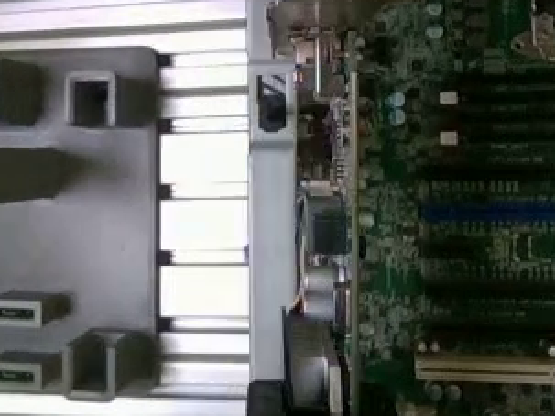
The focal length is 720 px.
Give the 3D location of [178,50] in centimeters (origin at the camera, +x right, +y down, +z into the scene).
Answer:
(-5.9, -9.4, 41.9)

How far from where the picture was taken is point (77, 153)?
1.402ft

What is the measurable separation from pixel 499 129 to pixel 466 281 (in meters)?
0.082

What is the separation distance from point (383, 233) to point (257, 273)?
15.8 centimetres

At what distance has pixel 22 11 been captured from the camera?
1.421ft

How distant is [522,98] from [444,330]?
12.9 cm

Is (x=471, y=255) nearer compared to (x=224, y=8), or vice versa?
(x=471, y=255)

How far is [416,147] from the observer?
15.28 inches

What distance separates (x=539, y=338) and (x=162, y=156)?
9.04 inches

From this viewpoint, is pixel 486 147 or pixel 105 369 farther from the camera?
pixel 105 369

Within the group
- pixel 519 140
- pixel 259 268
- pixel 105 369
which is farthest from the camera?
pixel 105 369

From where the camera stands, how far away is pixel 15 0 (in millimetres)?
434

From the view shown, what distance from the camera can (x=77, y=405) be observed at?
1.454 ft

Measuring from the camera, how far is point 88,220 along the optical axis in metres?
0.429

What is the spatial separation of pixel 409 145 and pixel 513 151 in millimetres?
54

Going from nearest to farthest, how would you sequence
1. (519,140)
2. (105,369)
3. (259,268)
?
1. (259,268)
2. (519,140)
3. (105,369)

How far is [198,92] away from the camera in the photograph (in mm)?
419

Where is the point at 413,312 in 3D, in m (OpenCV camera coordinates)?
(0.072, 0.055, 0.395)

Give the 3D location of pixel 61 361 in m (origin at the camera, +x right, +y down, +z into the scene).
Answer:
(-0.127, 0.089, 0.432)

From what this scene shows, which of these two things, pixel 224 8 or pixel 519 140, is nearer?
pixel 519 140

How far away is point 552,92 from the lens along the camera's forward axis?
37.5 centimetres

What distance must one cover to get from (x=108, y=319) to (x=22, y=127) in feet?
0.414

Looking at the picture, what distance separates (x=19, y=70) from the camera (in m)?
0.409
